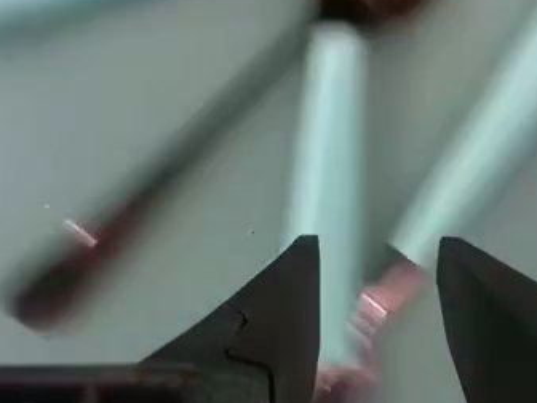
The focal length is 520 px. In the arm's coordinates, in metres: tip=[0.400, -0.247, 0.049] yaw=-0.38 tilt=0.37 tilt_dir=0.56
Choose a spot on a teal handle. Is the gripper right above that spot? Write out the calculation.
Teal handle: pixel (325, 205)
Going straight down, the gripper lands at: (339, 226)
Gap right in the picture ≈ -0.005 m
Gap up in the picture ≈ 0.007 m
Picture right, in the arm's axes = (cos(yaw), sin(yaw)) = (cos(-0.38), sin(-0.38)) = (0.929, -0.371)
Picture up, in the arm's axes = (-sin(yaw), cos(yaw)) = (0.371, 0.929)
Move = gap right × picture right + gap up × picture up = -0.005 × (0.929, -0.371) + 0.007 × (0.371, 0.929) = (-0.002, 0.008) m
Target = tip + move = (0.400, -0.247) + (-0.002, 0.008) = (0.398, -0.239) m
Length of the move = √((-0.002)² + 0.008²) = 0.008 m
Lined up (within 0.02 m)? 0.008 < 0.02, so yes
